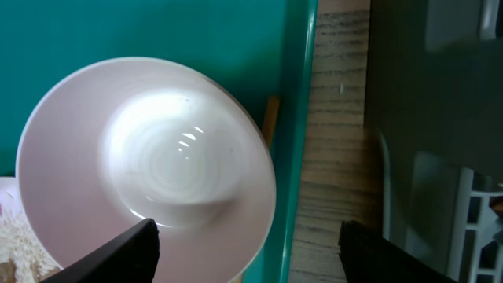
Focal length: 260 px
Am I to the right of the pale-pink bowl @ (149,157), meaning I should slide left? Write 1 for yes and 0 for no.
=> 1
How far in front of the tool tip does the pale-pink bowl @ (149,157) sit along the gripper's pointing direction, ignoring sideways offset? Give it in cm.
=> About 6.2 cm along the axis.
